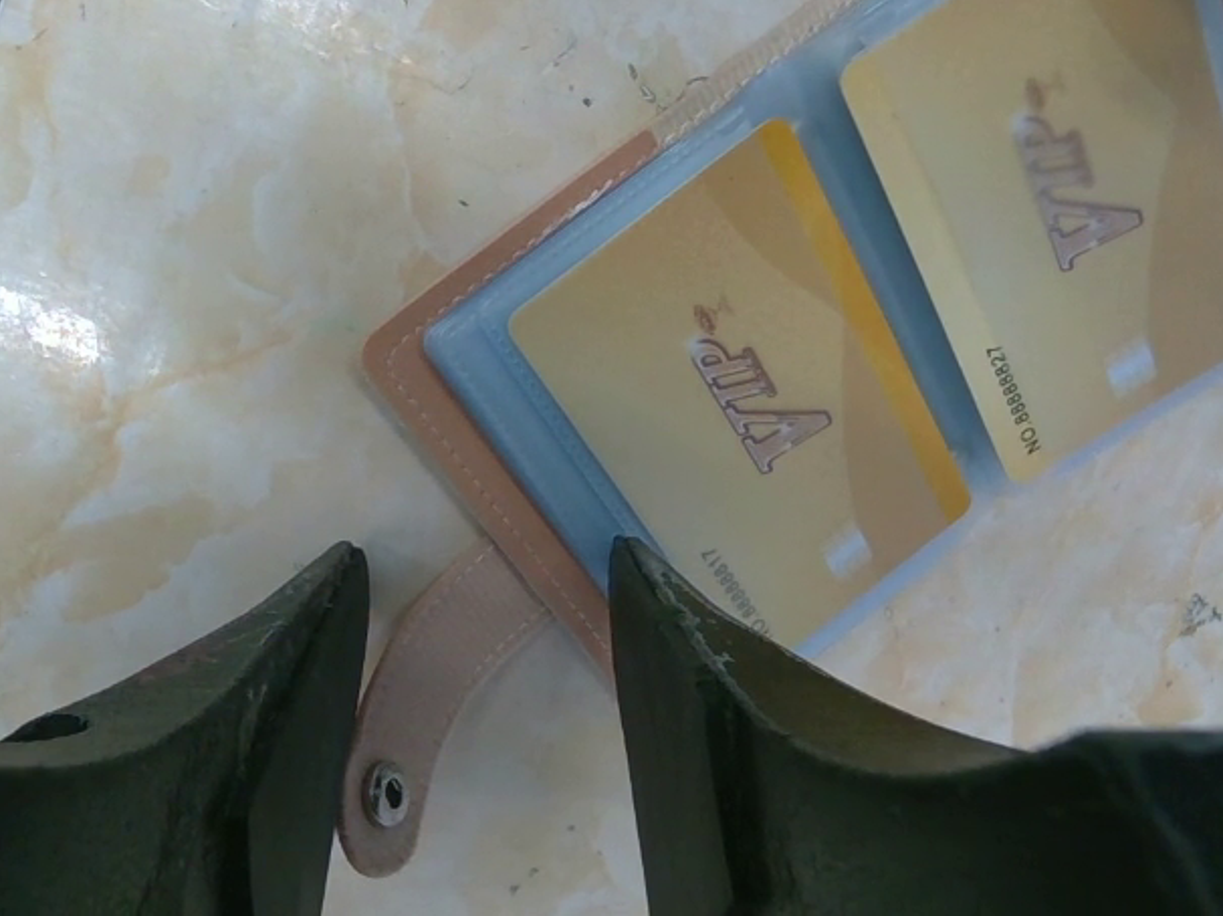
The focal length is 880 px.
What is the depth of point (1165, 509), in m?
0.190
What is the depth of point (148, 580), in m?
0.144
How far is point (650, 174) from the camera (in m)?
0.133
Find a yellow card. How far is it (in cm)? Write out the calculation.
Position in the image: (707, 341)
Edges: (626, 495), (881, 314)
Span in the image = sqrt((881 - 626)^2 + (495 - 314)^2) = 313 px
Real span: about 5.3 cm
Distance from the camera = focal length * real span / span in the image = 880 * 5.3 / 313 = 14.9 cm
